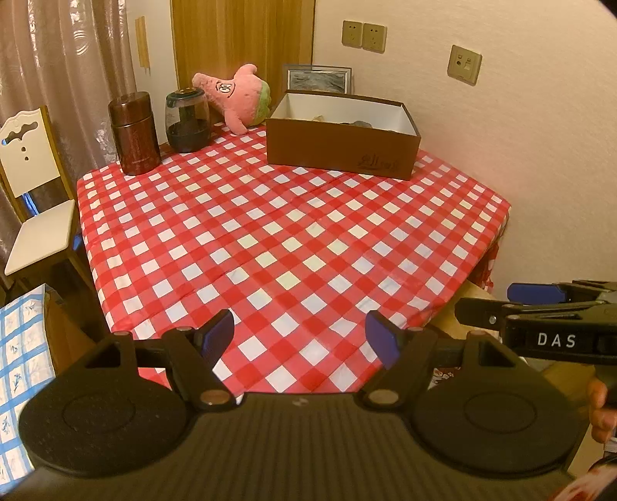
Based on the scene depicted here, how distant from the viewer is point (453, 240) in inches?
19.41

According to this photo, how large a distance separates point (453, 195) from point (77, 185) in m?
0.951

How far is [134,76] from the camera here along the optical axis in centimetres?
110.1

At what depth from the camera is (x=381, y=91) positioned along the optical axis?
0.767 m

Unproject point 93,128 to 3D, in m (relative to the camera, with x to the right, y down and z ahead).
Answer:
(-1.100, -0.628, 1.143)

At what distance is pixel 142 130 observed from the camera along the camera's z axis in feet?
1.861

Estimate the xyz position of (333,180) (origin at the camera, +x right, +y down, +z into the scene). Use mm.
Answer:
(73, -142, 613)

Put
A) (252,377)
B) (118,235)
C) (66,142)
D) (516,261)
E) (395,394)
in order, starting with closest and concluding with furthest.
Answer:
1. (395,394)
2. (252,377)
3. (118,235)
4. (516,261)
5. (66,142)

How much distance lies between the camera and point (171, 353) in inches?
3.17

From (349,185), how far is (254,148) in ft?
0.900

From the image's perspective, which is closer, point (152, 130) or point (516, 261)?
point (152, 130)

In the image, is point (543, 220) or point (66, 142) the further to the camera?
point (66, 142)

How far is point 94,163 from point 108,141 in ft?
0.490

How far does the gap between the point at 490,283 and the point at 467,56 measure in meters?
0.651

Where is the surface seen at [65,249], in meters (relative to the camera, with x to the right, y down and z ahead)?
(-0.962, 0.013, 0.894)

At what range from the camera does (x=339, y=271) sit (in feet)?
1.450

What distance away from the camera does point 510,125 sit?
511mm

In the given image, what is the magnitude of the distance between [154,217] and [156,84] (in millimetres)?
657

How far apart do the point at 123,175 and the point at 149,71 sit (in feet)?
1.832

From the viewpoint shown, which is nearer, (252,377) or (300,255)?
(252,377)

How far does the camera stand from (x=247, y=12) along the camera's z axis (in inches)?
24.85

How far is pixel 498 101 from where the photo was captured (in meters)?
0.506

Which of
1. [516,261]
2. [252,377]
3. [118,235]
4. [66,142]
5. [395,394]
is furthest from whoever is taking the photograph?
[66,142]
